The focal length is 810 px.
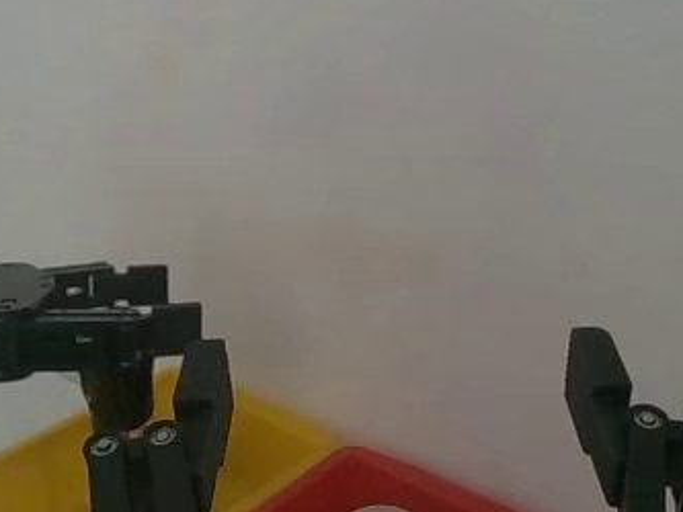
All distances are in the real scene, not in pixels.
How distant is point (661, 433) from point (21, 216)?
0.711 meters

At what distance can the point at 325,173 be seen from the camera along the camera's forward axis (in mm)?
510

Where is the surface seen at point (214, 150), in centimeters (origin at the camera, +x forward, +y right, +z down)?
(56.5, -8.9, -7.5)

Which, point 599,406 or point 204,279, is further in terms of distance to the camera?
point 204,279

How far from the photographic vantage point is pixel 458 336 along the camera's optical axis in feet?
1.600

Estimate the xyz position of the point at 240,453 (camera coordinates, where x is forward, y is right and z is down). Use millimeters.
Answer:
(605, -73, 143)

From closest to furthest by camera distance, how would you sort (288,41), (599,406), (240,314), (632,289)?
(599,406), (632,289), (288,41), (240,314)

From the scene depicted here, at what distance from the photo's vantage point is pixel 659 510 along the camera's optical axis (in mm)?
137

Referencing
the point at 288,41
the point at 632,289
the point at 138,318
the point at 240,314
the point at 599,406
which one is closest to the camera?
the point at 599,406

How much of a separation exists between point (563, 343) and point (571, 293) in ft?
0.100

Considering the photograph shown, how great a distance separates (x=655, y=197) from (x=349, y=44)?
193 mm

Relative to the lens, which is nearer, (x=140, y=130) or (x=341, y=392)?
(x=341, y=392)

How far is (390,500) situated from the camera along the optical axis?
0.515m

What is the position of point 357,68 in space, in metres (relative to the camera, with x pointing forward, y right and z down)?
(0.466, 0.010, -0.110)

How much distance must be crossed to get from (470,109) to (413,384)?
18.7 cm

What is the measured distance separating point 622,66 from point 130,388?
34.4cm

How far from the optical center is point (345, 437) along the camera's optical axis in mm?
574

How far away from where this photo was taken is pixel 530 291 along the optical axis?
44.5cm

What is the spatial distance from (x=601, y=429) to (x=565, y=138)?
10.61 inches

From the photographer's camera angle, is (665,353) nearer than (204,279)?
Yes

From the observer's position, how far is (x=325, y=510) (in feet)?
1.722

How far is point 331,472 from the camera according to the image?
0.524m

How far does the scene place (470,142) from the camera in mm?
436
